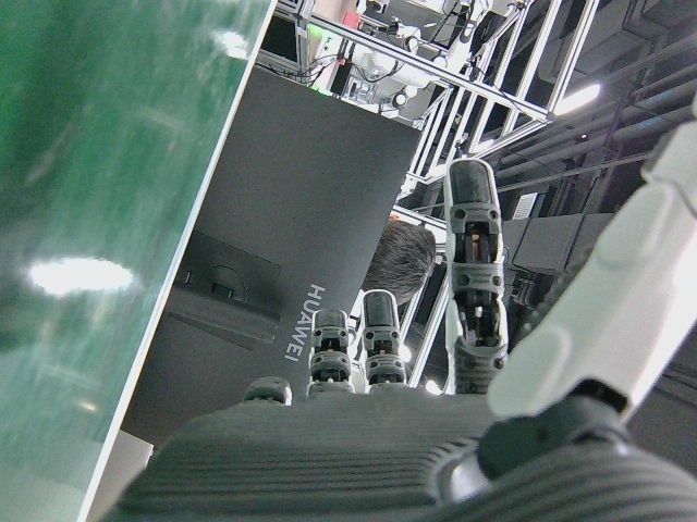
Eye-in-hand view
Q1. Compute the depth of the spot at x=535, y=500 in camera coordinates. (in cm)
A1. 6.0 centimetres.

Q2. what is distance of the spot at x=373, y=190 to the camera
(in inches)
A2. 24.1 inches.

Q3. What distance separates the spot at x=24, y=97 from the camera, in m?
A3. 0.080 metres.

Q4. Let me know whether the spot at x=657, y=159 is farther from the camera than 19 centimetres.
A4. Nope.

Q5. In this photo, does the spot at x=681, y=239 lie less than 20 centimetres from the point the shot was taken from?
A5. Yep.

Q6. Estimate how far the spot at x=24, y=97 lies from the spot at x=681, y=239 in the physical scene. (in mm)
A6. 103 millimetres.

